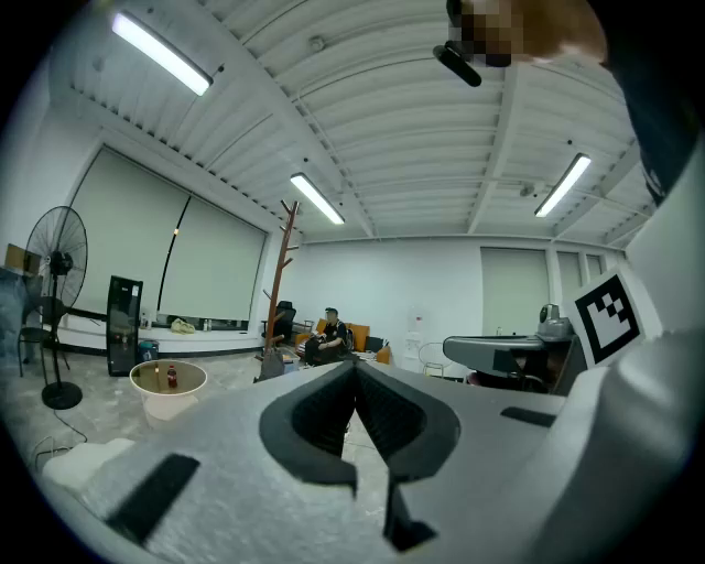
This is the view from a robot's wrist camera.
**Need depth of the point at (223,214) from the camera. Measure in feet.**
8.3 ft from the camera.

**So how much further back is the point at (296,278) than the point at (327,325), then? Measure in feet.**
I'd say 4.2 ft.

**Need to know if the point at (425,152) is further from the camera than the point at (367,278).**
no

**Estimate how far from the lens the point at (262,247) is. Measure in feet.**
About 11.4 ft from the camera.

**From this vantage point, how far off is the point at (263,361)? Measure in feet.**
Estimated at 2.4 ft.

